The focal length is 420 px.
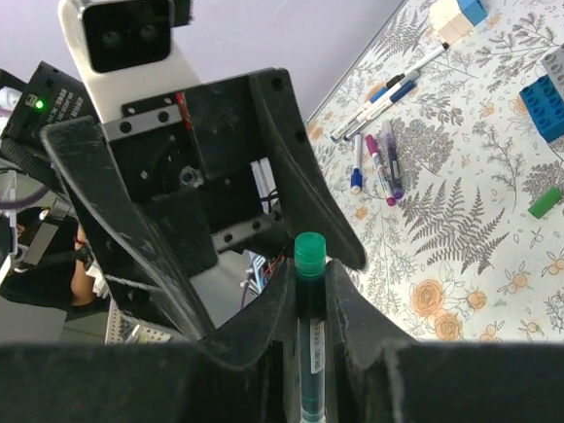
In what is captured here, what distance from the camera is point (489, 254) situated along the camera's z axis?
1.284 ft

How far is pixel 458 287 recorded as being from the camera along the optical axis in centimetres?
40.5

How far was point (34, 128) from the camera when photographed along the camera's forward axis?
0.849 feet

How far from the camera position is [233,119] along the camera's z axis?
0.784ft

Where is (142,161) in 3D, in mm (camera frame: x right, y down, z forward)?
(-73, -26, 228)

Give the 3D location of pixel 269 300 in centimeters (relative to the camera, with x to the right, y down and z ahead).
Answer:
(-0.3, 2.1, 10.0)

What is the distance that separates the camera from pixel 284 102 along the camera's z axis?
0.771 ft

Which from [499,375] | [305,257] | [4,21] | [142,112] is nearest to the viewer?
[499,375]

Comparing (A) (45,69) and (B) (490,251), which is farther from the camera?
(B) (490,251)

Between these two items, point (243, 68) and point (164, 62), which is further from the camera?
point (243, 68)

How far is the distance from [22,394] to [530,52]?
0.545m

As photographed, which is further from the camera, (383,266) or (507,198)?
(383,266)

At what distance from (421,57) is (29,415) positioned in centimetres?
66.6

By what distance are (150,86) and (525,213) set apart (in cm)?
34.1

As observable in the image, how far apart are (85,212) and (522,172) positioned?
15.15 inches

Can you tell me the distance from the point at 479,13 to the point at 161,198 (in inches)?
19.87

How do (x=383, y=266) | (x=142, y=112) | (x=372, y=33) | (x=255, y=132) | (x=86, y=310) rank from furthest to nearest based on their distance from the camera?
(x=86, y=310), (x=372, y=33), (x=383, y=266), (x=255, y=132), (x=142, y=112)

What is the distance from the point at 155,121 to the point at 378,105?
0.472m

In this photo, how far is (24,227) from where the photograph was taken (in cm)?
94.8

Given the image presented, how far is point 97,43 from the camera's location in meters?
0.205

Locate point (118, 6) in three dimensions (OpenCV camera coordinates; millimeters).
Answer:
(-73, -92, 194)

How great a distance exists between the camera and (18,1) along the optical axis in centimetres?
70.6

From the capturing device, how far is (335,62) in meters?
0.857
